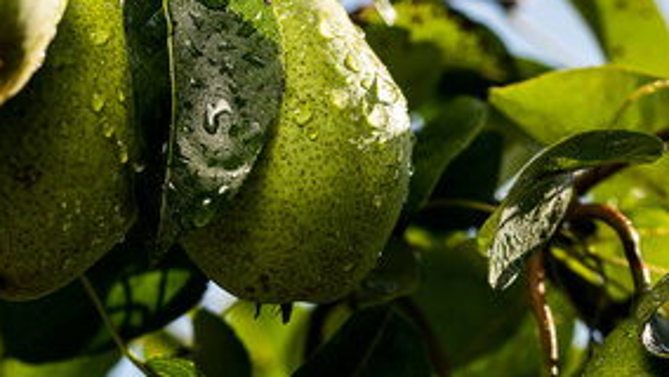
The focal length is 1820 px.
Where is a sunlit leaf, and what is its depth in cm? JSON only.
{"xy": [552, 196], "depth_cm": 43.5}
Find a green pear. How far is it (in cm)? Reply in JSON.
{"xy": [309, 140], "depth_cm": 40.3}
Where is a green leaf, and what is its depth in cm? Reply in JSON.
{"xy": [201, 78], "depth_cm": 39.6}
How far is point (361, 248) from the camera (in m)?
0.41
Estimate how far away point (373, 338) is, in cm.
48.8
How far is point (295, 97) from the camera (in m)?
0.41
